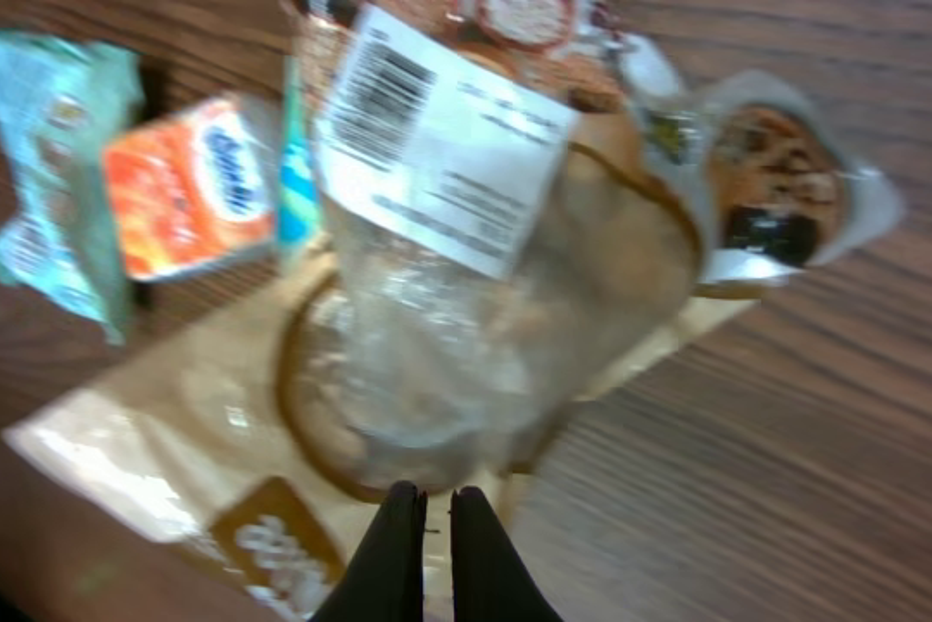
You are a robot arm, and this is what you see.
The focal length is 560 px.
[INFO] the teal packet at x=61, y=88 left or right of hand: left
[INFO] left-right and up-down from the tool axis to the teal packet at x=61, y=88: left: 15 cm; up: 6 cm
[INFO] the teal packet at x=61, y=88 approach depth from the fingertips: 15 cm
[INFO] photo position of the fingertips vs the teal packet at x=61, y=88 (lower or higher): lower
